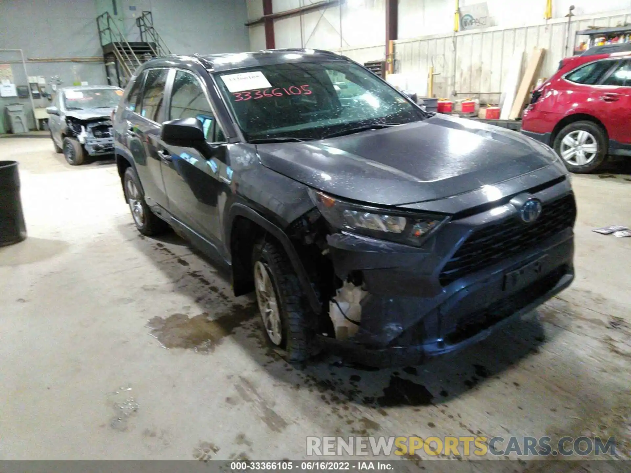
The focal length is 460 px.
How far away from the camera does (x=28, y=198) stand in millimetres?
6656

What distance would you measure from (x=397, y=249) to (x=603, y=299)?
2001 mm

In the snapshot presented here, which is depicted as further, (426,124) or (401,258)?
(426,124)

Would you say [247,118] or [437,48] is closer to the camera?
[247,118]

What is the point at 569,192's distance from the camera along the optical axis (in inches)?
89.0

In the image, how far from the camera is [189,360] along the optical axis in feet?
8.66

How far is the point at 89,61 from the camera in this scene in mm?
17094

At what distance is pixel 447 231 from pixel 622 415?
1208 millimetres

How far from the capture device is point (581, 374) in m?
2.31

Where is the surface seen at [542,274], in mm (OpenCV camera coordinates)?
(1098, 183, 2209)

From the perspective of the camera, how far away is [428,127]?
273 cm

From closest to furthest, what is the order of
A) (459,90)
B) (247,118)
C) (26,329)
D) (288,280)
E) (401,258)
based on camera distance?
(401,258)
(288,280)
(247,118)
(26,329)
(459,90)

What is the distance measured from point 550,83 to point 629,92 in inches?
41.4

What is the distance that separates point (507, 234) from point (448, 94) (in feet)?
33.7

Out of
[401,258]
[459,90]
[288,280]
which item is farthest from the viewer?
[459,90]

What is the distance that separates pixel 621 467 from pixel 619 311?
1325mm

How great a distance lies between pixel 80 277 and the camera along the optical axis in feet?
12.7

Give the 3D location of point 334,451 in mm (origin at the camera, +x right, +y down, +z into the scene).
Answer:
(80, 927, 1970)

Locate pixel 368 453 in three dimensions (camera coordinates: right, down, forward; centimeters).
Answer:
(22, 92, 194)

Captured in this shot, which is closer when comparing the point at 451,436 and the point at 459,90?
the point at 451,436

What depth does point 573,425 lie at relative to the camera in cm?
201

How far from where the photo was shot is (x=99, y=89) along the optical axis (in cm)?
991

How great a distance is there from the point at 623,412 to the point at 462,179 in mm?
1288
